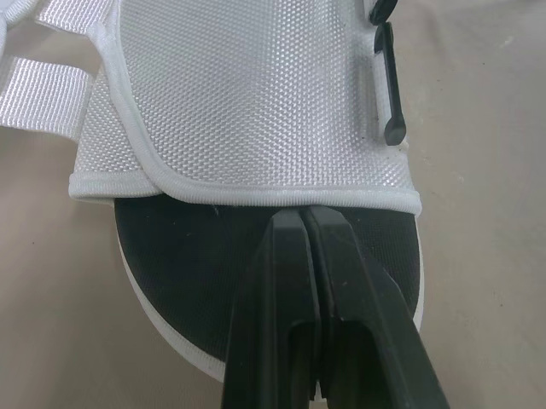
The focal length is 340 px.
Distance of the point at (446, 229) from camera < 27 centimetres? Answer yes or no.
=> Yes
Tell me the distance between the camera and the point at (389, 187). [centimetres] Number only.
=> 9.7
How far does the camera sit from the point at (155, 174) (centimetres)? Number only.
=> 10.1
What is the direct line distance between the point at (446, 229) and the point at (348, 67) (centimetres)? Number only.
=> 7.3
